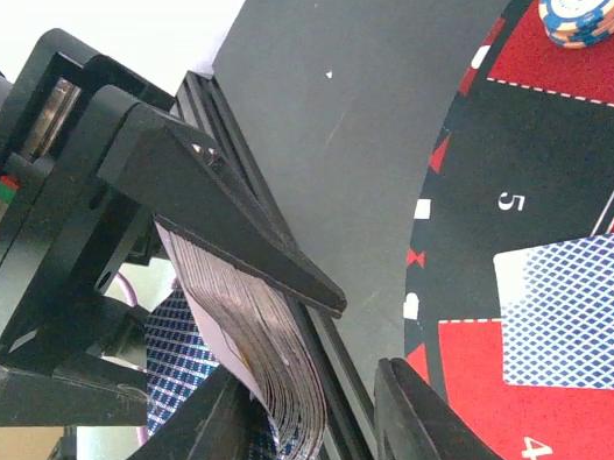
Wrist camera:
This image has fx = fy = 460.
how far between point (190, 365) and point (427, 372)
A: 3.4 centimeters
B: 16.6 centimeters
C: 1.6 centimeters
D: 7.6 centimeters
B
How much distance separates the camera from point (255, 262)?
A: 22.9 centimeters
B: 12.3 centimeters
B
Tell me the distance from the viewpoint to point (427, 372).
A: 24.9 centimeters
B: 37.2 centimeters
A
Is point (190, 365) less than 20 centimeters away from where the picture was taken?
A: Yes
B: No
A
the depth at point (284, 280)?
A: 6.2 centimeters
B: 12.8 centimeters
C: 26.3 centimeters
B
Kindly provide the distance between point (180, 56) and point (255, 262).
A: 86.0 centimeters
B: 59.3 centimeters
B
